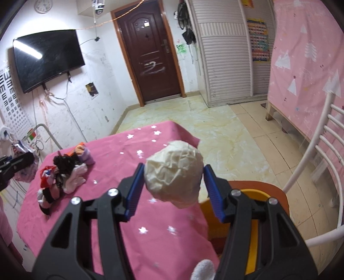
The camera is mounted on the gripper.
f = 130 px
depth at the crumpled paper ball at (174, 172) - 9.1cm
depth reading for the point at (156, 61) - 206.5cm
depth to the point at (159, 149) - 26.5cm
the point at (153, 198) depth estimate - 18.0cm
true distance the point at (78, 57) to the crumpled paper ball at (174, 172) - 172.6cm
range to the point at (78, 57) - 102.4cm
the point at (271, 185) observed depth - 42.0cm
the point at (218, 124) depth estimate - 152.8cm
